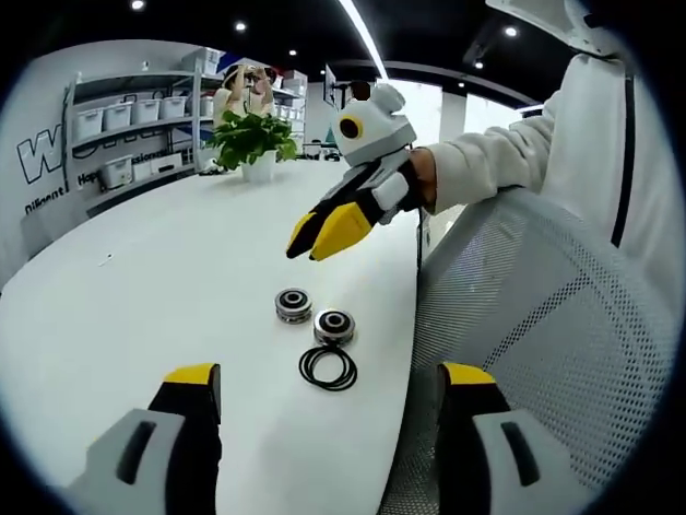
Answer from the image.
Of the point at column 316, row 360 and the point at column 305, row 323, which has the smaller depth?
The point at column 316, row 360
Estimate how far the point at column 316, row 360 lies from the point at column 496, row 164 in the physical scene. Give it in cm.
Approximately 31.8 centimeters
Out of the point at column 496, row 164 and the point at column 368, row 69, which one is the farther away?
The point at column 368, row 69
What is the distance between the point at column 368, row 69 and the point at column 379, row 154, measured point to point in cm?
Approximately 582.6 centimeters
The point at column 524, row 167 and the point at column 491, row 249: distance in cm?
Approximately 13.3 centimeters
